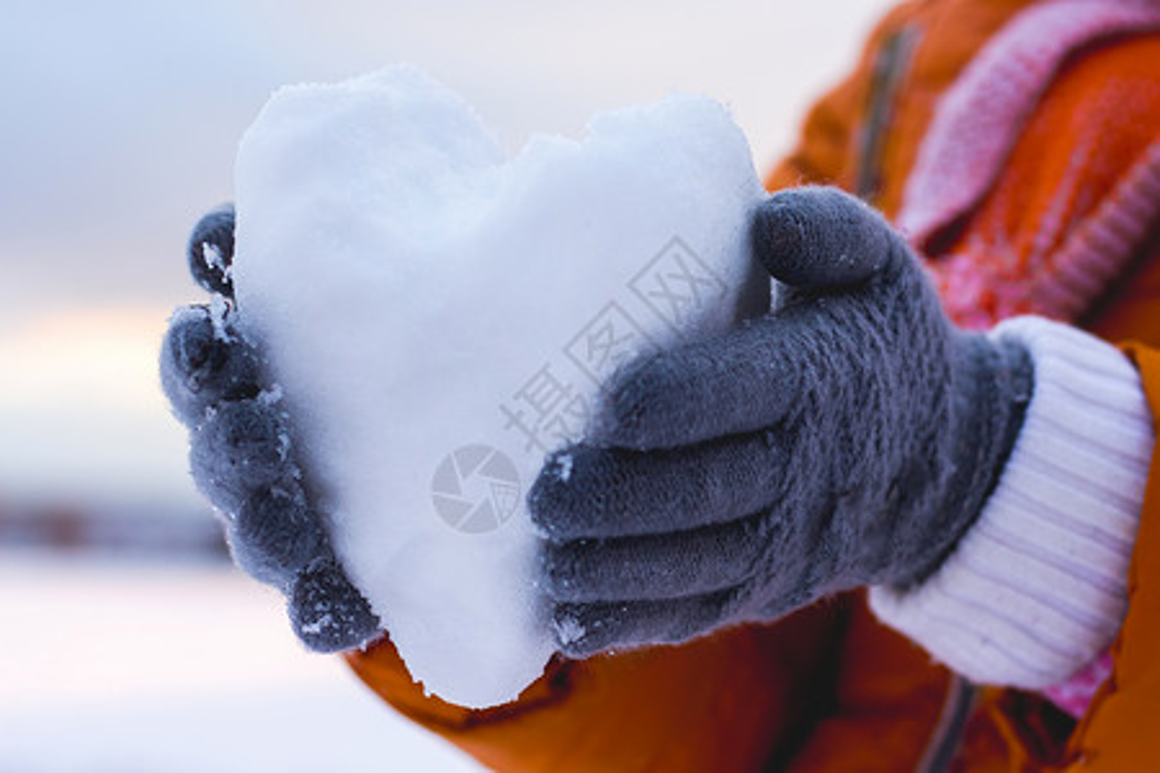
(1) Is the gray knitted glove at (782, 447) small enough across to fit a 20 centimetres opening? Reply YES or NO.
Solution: YES
